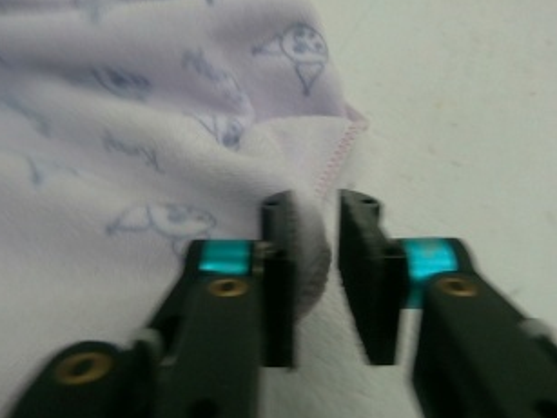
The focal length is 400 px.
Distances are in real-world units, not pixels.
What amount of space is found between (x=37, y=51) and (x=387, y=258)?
141 mm

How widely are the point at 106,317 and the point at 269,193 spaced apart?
0.168ft

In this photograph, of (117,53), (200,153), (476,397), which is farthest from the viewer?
(117,53)

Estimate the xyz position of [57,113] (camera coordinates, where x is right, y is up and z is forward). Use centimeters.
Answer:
(-7.4, 3.2, 13.1)

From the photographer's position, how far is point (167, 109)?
135mm

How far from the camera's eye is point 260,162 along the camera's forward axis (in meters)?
0.11

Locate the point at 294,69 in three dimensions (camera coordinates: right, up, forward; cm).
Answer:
(0.6, 5.2, 14.8)

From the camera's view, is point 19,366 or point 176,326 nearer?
point 176,326

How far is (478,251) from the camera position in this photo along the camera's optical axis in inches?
5.57

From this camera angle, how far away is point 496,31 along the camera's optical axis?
0.23 metres

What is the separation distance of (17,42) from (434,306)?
0.16 metres

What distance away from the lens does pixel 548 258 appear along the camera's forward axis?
14.3 centimetres

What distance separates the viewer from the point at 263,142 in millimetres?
124

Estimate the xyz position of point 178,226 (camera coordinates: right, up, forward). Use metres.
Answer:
(-0.027, -0.005, 0.106)

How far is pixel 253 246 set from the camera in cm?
8.1

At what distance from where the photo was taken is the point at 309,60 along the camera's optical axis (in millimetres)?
150

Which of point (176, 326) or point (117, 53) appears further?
point (117, 53)

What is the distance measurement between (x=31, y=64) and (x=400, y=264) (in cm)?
14.3

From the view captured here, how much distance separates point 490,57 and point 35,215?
224 mm

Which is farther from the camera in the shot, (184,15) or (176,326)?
(184,15)

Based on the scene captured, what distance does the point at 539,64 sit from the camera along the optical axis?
0.697 ft

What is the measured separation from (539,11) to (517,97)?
94mm

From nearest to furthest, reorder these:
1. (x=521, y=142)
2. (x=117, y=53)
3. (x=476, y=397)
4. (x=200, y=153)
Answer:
1. (x=476, y=397)
2. (x=200, y=153)
3. (x=117, y=53)
4. (x=521, y=142)
